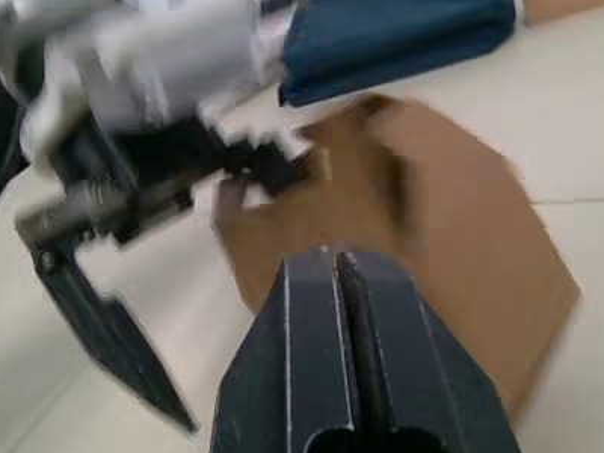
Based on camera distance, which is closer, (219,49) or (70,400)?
(219,49)

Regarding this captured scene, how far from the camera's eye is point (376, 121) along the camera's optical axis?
18.0 centimetres

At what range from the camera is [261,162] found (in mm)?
212

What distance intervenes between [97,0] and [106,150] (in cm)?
5.7

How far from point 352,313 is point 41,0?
0.577 feet

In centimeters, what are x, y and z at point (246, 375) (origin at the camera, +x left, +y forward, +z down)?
(0.6, 6.5, 1.7)

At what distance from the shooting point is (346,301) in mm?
78

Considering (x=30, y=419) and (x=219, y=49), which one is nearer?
(x=219, y=49)

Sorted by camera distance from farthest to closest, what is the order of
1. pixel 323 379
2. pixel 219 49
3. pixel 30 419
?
pixel 30 419
pixel 219 49
pixel 323 379

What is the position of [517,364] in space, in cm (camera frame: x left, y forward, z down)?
(-7.1, 19.6, 4.6)

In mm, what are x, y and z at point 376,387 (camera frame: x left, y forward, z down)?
(-8, 64, 17)

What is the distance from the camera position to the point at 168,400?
19.2 cm

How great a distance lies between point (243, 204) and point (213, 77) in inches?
2.23

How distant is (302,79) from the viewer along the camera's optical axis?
0.611 meters

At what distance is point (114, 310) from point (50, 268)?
25 mm

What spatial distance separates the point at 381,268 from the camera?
8.1 centimetres

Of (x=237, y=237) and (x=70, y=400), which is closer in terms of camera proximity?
(x=237, y=237)

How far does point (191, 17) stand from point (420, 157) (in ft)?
0.254

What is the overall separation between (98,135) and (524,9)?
1.623 feet

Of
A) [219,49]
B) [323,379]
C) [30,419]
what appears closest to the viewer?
[323,379]

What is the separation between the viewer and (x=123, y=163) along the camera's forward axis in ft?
0.623

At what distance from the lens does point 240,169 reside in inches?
8.66

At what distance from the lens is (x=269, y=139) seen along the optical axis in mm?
210
